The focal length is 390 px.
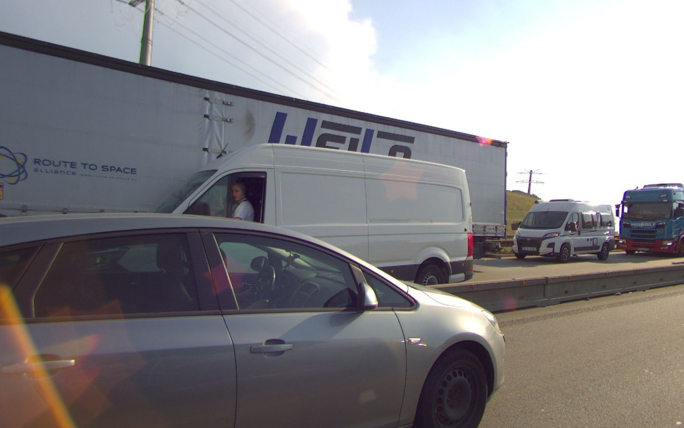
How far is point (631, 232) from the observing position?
21540 millimetres

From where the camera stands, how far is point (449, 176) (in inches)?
292

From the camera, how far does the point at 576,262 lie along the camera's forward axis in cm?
1446

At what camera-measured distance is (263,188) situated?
567 cm

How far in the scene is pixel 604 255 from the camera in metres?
17.9

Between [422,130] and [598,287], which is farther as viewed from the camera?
[422,130]

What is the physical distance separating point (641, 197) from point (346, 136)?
20068 millimetres

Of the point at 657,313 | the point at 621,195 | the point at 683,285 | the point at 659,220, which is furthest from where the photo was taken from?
the point at 621,195

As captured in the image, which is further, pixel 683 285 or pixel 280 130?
pixel 683 285

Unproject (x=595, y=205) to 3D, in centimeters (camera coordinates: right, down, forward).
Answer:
(1139, -37, 1756)

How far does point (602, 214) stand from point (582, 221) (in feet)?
8.25

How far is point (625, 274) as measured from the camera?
929 cm

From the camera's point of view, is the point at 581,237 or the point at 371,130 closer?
the point at 371,130

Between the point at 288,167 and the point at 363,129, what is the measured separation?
4.31m

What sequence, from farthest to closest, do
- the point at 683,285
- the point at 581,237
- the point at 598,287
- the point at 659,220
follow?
1. the point at 659,220
2. the point at 581,237
3. the point at 683,285
4. the point at 598,287

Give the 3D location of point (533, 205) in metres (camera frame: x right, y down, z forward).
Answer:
(8.54, -0.37, 17.36)

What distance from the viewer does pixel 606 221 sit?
18160 mm

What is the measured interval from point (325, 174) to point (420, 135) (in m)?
5.30

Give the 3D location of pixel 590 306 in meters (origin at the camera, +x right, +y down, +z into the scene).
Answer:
(4.42, 1.57, 6.92)

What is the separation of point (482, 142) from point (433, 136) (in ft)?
7.00

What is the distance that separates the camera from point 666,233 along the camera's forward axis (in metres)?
20.3

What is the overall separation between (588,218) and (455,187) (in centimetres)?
1291

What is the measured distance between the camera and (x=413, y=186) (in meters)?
6.83
